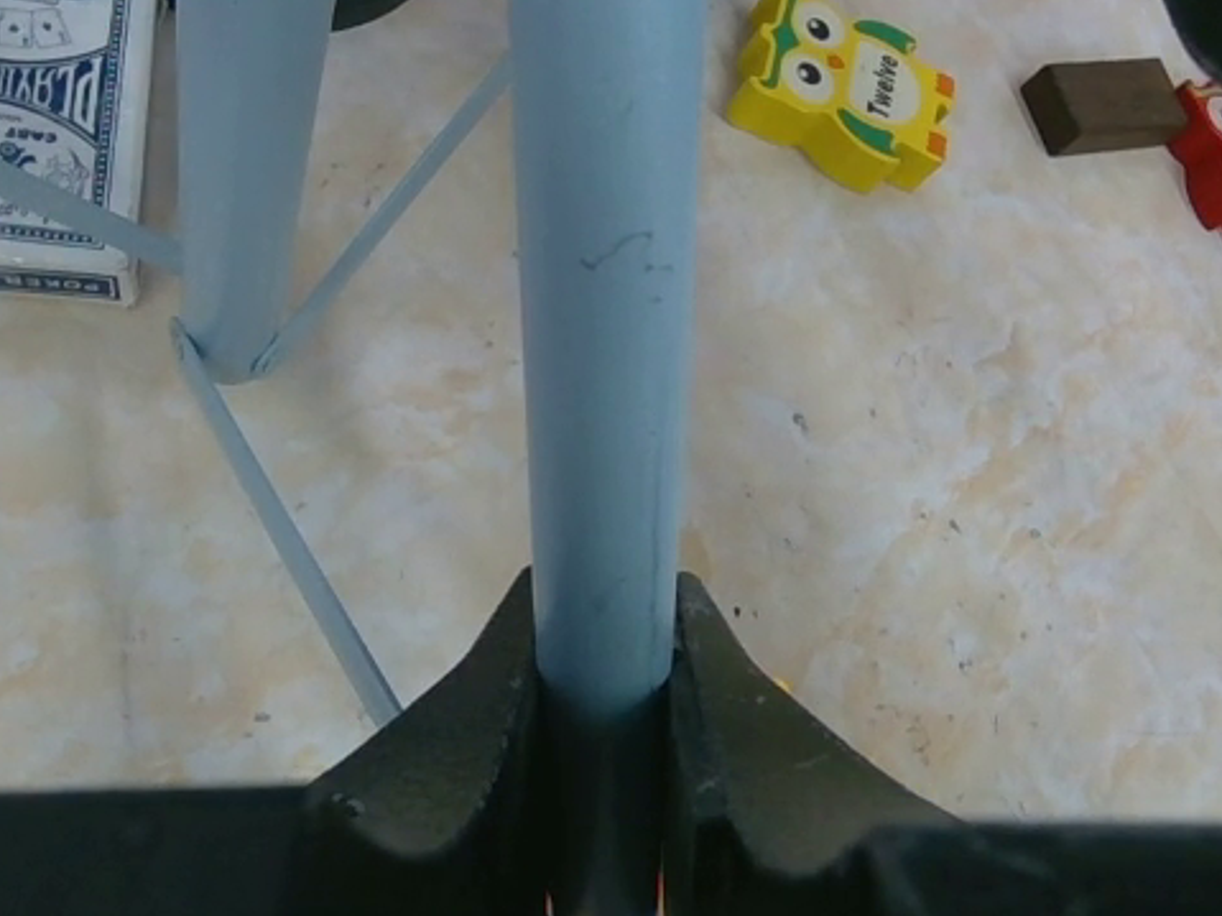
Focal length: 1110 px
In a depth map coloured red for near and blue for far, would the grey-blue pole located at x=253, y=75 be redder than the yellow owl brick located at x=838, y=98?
yes

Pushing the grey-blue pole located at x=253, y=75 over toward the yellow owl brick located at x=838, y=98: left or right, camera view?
right

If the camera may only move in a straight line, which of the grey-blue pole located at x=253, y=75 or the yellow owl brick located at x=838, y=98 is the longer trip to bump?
the yellow owl brick

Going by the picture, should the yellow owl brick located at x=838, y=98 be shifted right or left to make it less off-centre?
left

